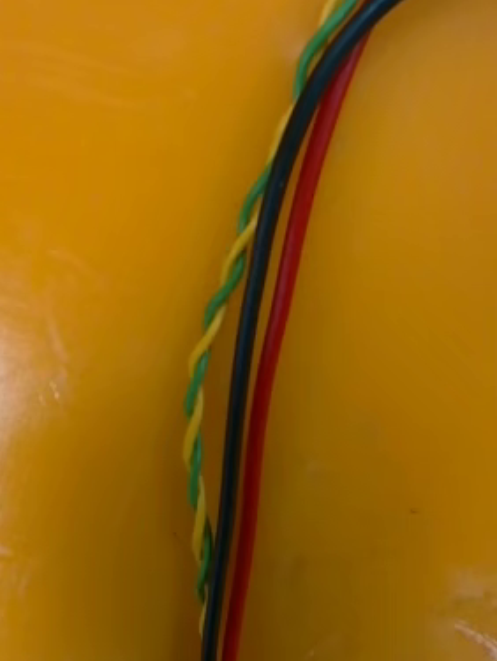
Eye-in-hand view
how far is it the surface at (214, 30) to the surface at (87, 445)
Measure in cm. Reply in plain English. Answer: Straight-line distance, the surface at (214, 30) to the surface at (87, 445): 4.5cm.
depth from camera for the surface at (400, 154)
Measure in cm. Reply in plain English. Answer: Looking through the camera, the surface at (400, 154) is about 7.2cm away.
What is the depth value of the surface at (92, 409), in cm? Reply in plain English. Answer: The surface at (92, 409) lies at roughly 7.8cm from the camera.
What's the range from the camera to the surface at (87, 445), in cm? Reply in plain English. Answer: The surface at (87, 445) lies at roughly 7.9cm from the camera.
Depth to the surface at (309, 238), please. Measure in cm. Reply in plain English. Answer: Looking through the camera, the surface at (309, 238) is about 7.4cm away.
